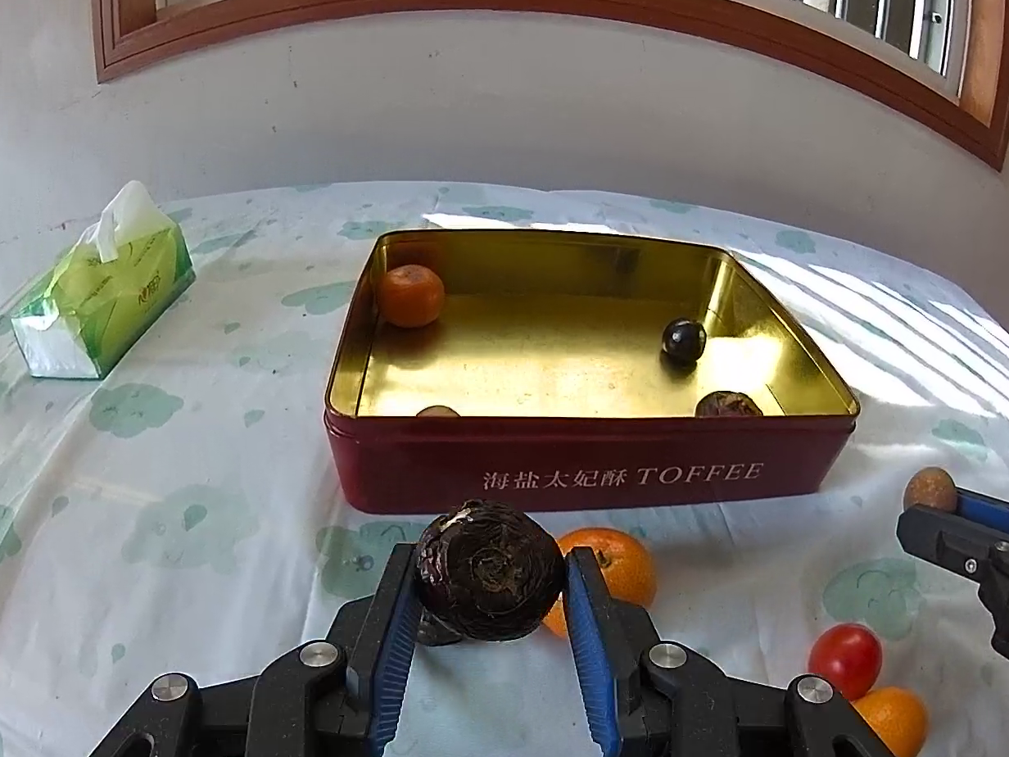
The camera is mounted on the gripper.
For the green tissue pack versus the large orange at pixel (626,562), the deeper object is the green tissue pack.
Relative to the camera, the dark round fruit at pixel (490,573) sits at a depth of 4in.
